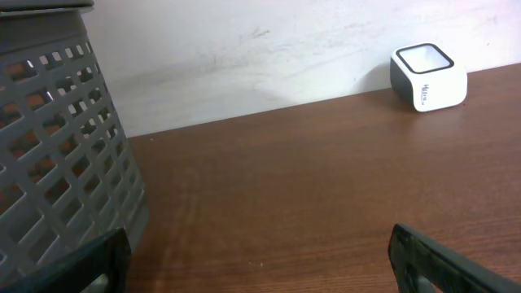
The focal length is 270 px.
### Compared with the jaws, is the grey plastic basket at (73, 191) on the left or the right?
Left.

### How far must you still advance to be level with the grey plastic basket?
123 millimetres.

